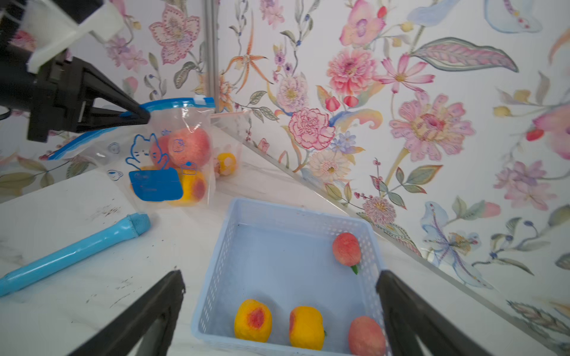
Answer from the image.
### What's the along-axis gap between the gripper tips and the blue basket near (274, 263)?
25.4 centimeters

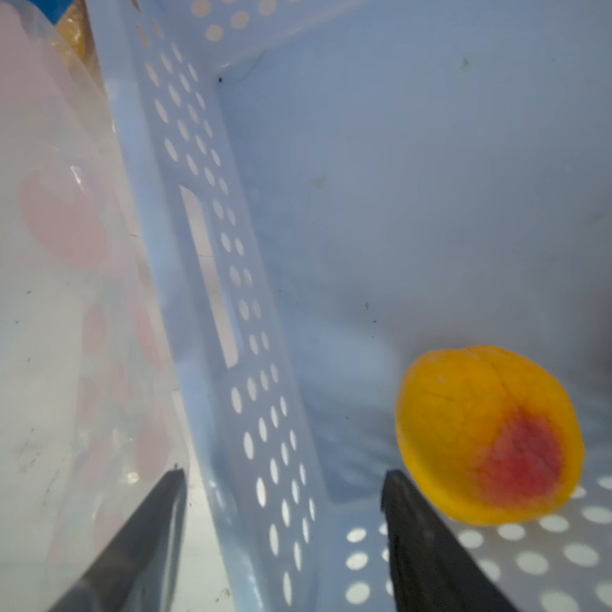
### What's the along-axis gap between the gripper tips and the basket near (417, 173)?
11.7 centimeters

